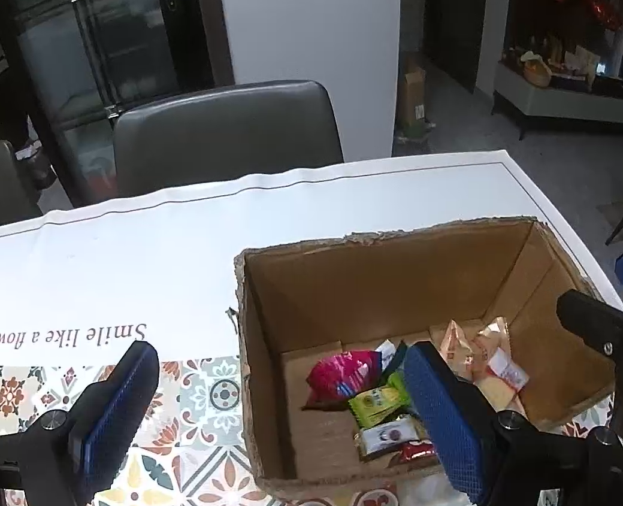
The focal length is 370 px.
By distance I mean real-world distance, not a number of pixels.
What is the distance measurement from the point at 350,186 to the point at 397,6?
3.066ft

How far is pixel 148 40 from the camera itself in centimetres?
105.3

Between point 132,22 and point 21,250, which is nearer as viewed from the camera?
point 21,250

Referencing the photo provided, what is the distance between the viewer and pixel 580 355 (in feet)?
0.69

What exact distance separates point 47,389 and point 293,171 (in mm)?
451

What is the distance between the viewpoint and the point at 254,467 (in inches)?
5.76

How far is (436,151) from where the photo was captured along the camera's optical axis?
1.89 meters

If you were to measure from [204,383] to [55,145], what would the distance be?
142.2cm

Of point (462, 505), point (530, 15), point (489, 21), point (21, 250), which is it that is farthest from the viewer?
point (489, 21)

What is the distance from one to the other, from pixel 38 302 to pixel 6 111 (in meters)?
2.17

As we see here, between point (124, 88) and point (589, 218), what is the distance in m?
2.22

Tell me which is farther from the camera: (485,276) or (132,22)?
(132,22)

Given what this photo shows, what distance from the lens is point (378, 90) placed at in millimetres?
1271

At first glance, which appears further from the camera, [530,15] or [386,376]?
[530,15]

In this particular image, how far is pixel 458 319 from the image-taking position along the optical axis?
0.34m

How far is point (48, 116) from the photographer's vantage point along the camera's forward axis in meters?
1.13

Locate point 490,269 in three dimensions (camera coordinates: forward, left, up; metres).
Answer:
(0.289, -0.154, -0.015)

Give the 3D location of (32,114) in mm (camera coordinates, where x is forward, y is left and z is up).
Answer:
(1088, 1110, 560)

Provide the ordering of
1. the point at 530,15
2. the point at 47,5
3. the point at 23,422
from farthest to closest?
the point at 530,15, the point at 47,5, the point at 23,422

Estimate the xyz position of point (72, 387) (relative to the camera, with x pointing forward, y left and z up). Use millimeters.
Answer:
(318, 254, -148)

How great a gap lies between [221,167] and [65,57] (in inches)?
41.48

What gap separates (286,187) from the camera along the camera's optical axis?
1.735ft

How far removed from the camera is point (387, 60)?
118.5cm
